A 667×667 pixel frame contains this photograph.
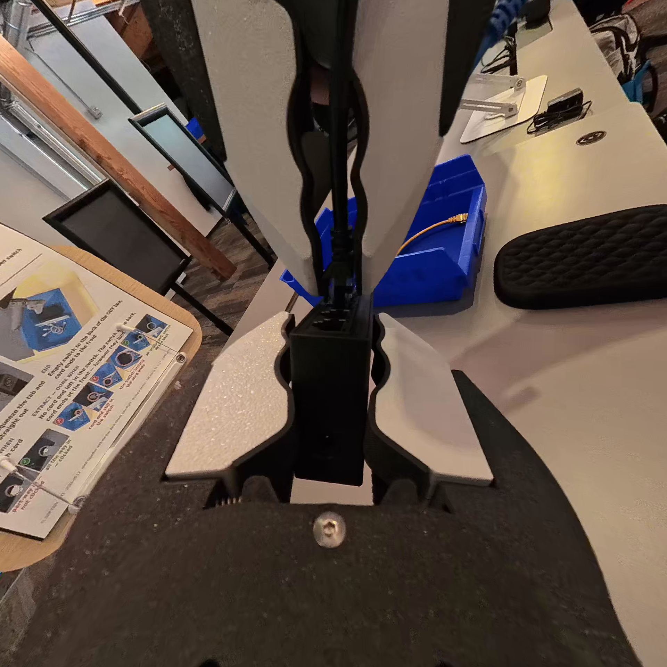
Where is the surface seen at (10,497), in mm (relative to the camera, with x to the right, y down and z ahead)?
(-342, 174, 296)

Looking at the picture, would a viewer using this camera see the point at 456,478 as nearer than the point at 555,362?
Yes

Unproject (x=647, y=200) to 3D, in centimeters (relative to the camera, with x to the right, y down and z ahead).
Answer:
(37.3, -15.8, 33.3)

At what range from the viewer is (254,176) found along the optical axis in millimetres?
91

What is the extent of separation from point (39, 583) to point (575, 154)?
3.05 m

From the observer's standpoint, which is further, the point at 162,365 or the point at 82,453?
the point at 162,365

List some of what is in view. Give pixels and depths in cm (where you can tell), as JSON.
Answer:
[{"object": "small black switch", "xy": [330, 389], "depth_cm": 8.4}, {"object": "orange ethernet cord", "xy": [457, 219]}, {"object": "blue bin", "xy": [433, 263], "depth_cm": 33.9}, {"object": "instruction sheet", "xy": [83, 375], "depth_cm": 35.7}]

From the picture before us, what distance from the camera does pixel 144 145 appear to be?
433.7 cm

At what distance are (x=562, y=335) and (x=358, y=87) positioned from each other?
1.061 feet

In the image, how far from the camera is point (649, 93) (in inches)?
52.87

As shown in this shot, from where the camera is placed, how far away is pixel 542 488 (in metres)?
0.06

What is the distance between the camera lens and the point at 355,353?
0.08 m

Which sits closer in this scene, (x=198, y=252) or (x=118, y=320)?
(x=118, y=320)

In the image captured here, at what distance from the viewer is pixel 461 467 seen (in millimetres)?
64

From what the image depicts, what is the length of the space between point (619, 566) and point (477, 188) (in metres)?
0.46

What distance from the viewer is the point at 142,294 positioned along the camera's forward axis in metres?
0.42

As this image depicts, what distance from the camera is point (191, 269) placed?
14.145ft

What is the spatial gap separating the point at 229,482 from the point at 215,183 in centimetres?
108.2
